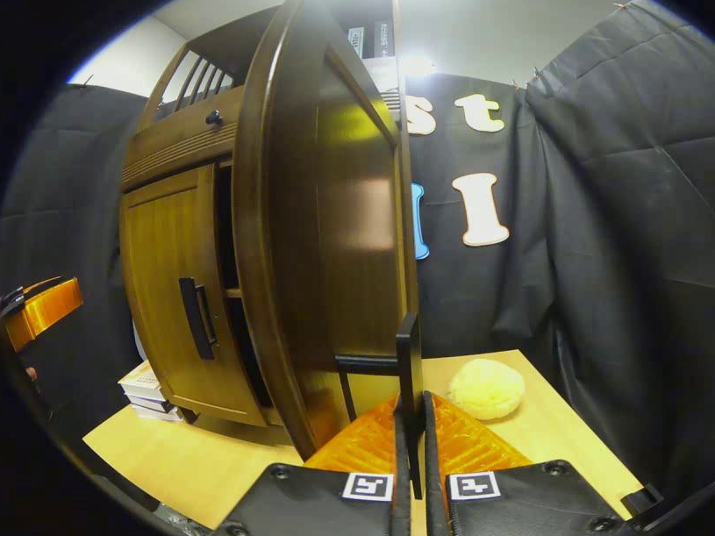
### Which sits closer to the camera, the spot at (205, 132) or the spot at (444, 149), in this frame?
the spot at (205, 132)

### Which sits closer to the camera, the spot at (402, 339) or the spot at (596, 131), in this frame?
the spot at (402, 339)

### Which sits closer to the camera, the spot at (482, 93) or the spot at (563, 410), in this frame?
the spot at (563, 410)

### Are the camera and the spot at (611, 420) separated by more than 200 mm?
yes

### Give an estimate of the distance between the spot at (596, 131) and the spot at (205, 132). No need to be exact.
1011 mm

